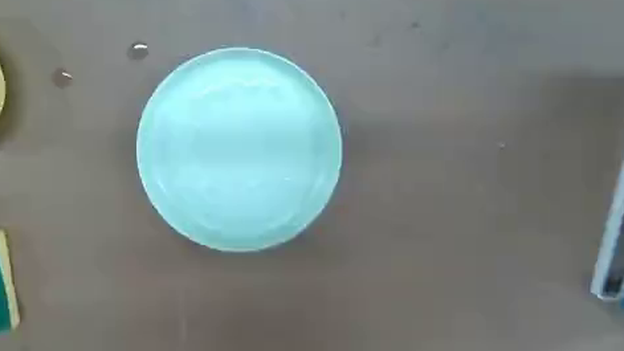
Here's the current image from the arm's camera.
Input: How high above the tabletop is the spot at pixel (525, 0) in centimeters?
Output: 0.0
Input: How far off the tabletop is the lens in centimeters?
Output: 47.7
